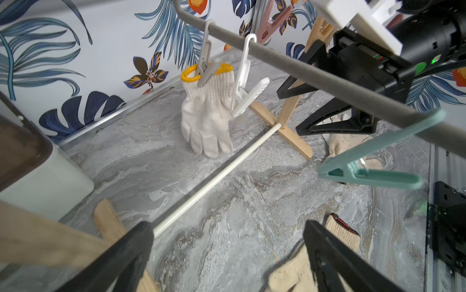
> How far must I translate sideways so my jaws align with the clipped glove at pixel column 206, row 116? Tell me briefly.
1.7 inches left, more or less.
> How far forward is the clipped glove at pixel column 206, row 116, measured from the fingertips along where the gripper points? Tell me briefly.
Approx. 8.7 inches.
